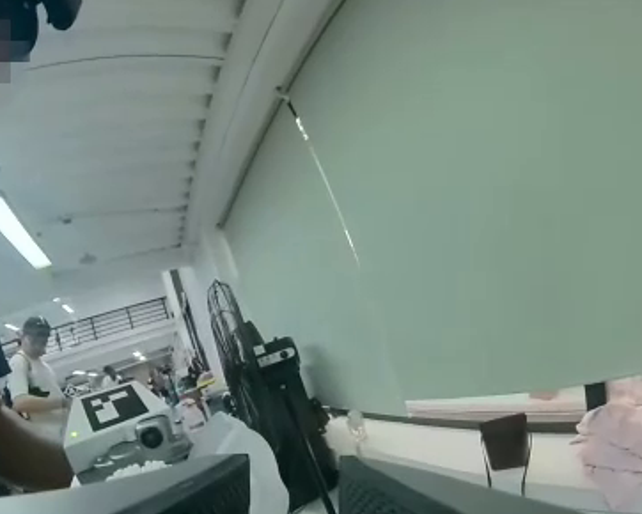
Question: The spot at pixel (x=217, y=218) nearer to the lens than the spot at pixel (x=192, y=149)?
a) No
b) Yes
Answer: a)

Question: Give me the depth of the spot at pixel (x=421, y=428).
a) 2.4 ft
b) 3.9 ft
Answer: b)

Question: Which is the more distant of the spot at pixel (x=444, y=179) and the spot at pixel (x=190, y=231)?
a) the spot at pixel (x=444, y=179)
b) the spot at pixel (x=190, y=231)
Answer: b)

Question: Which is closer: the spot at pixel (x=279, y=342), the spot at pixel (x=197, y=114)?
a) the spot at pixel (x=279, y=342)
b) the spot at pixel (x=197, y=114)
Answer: a)

